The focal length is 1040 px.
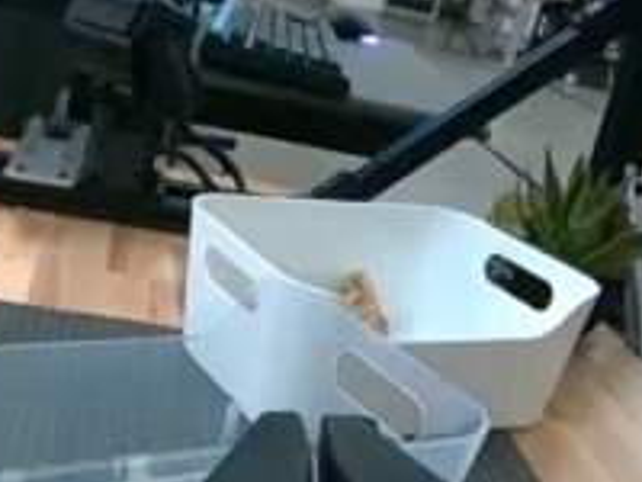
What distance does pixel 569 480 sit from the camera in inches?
20.35

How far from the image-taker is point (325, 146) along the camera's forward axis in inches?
36.13

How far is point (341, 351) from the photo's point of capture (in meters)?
0.43

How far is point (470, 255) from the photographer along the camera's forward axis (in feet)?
2.09

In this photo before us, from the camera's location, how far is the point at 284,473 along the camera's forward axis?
0.09 metres

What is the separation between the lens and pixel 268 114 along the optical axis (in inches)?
35.65
